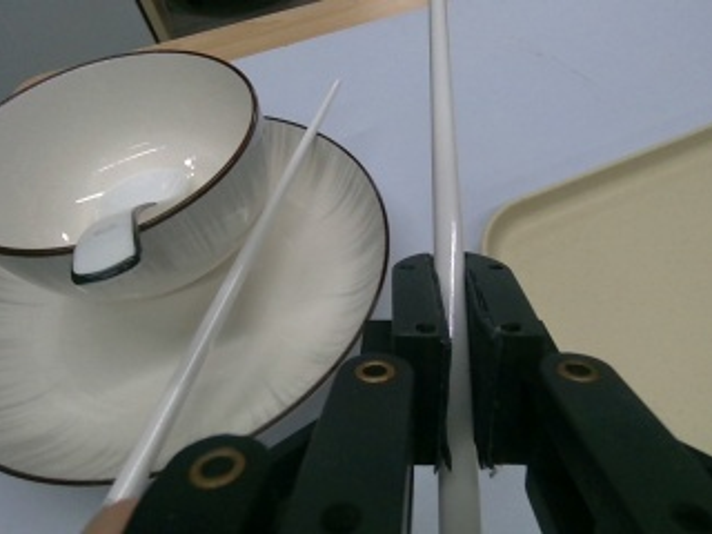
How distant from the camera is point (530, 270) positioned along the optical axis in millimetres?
213

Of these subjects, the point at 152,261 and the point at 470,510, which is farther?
the point at 152,261

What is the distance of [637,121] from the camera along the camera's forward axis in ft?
0.871

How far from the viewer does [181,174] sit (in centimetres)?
23.4

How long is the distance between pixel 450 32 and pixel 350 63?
0.078m

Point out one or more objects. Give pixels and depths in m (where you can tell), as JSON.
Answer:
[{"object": "white chopstick", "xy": [441, 167]}, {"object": "white spoon", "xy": [105, 239], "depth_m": 0.139}]

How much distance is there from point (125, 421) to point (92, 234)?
0.276 ft

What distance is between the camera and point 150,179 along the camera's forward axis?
9.18 inches

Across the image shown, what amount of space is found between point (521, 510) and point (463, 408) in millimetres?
103

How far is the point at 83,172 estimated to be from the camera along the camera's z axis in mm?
223

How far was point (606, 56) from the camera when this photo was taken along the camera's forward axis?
30.5cm

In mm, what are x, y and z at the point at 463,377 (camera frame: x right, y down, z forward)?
(20, 20, 86)

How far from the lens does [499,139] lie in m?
0.270

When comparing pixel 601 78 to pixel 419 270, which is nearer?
pixel 419 270

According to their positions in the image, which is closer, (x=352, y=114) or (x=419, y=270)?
(x=419, y=270)

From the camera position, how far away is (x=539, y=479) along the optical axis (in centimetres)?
7.3

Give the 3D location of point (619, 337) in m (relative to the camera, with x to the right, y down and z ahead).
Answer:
(0.108, 0.029, 0.189)
